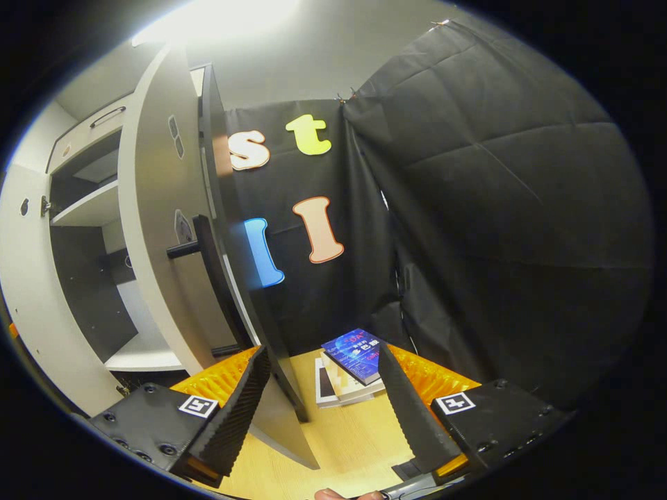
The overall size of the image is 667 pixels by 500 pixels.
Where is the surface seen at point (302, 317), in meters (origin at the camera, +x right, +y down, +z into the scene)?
(-0.130, 0.325, 0.904)

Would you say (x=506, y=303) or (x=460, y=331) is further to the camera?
(x=460, y=331)

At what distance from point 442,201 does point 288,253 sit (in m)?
0.622

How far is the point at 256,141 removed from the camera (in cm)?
84.7

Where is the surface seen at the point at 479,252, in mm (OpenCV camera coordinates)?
(458, 6, 588)

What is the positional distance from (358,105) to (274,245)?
89.0 cm

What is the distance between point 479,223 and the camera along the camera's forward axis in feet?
1.831

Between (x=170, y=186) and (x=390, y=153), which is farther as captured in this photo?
(x=390, y=153)

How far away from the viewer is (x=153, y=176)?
0.112 meters

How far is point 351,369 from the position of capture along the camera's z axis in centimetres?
53.2

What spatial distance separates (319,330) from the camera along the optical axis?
36.81 inches

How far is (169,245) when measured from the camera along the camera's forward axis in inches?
5.01

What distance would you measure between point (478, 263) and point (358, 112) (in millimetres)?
943

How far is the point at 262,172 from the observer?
0.860 metres

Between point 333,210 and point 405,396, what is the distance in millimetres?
947

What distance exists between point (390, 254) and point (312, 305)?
1.398 feet

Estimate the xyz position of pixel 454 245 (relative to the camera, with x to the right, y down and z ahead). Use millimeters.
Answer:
(417, -20, 689)

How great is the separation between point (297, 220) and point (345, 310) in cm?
50.7

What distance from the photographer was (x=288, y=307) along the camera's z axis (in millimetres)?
879

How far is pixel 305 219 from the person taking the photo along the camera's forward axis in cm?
92.8

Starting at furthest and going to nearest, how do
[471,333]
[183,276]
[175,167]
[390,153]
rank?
[390,153] > [471,333] > [175,167] > [183,276]

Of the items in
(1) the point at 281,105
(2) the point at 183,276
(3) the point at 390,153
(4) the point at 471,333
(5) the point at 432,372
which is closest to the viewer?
(5) the point at 432,372

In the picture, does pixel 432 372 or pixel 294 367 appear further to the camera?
pixel 294 367
